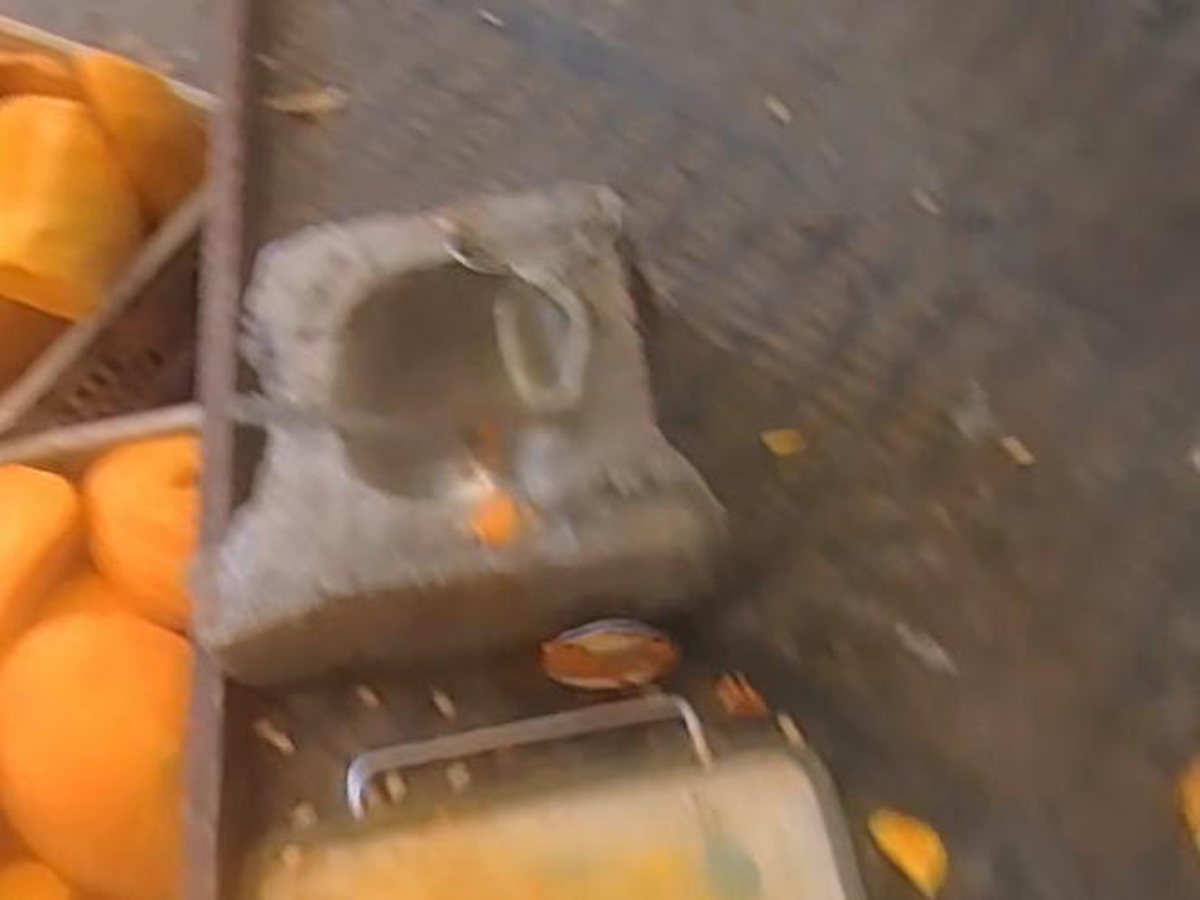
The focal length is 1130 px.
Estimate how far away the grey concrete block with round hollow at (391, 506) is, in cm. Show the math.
Endpoints: (219, 543), (727, 540)
Actual span ≈ 28.4 cm
Apparent span = √((727 - 219)² + (543 - 540)²) = 508 px
Depth = focal length · actual span / apparent span = 1130 · 28.4 / 508 = 63.2 cm
